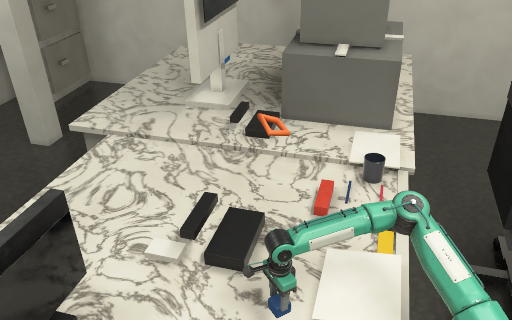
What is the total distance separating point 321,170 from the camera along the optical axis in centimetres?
230.1

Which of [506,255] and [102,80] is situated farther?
[102,80]

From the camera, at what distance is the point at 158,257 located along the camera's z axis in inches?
68.85

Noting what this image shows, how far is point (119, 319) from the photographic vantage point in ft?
4.980

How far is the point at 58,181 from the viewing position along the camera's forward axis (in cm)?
225.0

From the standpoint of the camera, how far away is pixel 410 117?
274.5 centimetres

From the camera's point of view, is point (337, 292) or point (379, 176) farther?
point (379, 176)

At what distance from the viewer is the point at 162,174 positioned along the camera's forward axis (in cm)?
229.1

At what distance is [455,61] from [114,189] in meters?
3.479

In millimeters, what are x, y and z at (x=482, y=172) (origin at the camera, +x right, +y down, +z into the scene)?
(1822, 101, 3640)

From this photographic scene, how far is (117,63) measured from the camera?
5314mm

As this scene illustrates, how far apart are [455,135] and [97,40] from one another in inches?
157.28

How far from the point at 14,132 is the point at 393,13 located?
3781mm

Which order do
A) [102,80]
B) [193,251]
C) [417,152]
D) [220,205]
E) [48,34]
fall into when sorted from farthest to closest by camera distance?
[102,80]
[48,34]
[417,152]
[220,205]
[193,251]

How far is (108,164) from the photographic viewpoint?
238.3 centimetres

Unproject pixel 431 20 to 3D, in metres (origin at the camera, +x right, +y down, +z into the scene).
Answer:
(1.610, -1.280, 4.151)

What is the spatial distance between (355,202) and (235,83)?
4.748 ft

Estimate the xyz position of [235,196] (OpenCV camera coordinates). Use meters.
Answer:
(-0.096, 0.171, 2.117)

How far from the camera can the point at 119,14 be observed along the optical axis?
4.989 meters

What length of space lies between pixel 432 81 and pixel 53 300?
13.154 feet

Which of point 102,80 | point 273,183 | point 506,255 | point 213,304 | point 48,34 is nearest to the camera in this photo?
point 213,304

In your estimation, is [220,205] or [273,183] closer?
[220,205]

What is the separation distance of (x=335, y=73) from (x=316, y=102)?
20.9cm
